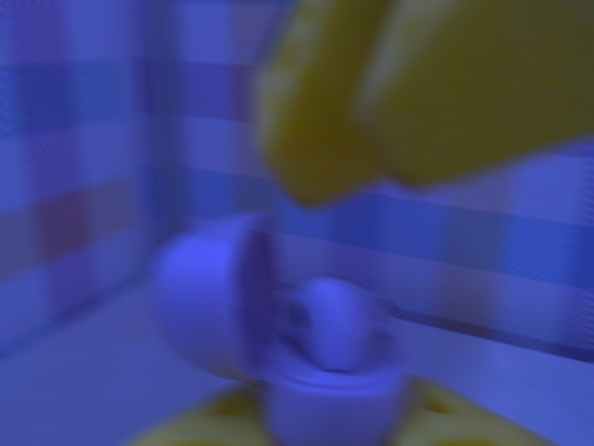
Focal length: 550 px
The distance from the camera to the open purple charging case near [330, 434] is 7.0 centimetres.
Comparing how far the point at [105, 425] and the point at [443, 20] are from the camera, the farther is the point at [105, 425].
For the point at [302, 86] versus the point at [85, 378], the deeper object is the point at [85, 378].
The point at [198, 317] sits 7.2 centimetres from the camera.
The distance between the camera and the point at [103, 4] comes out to 78.0 centimetres.
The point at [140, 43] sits 85.8 centimetres from the camera.
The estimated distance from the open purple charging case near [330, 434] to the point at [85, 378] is 64.6 centimetres.
